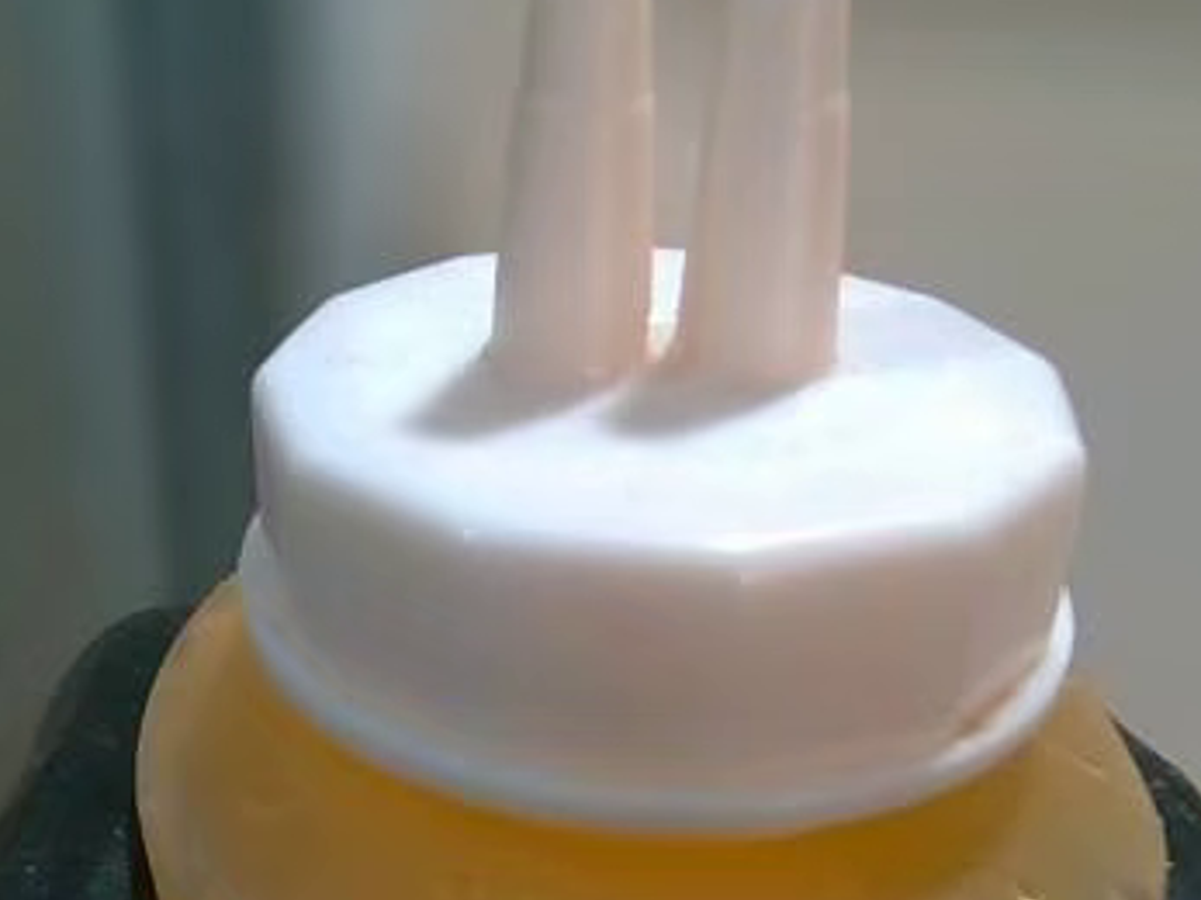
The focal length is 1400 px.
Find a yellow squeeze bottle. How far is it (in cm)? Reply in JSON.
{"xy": [659, 849], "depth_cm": 5.6}
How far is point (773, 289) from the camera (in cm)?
5.9
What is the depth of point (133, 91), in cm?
19.6
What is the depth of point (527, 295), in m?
0.063
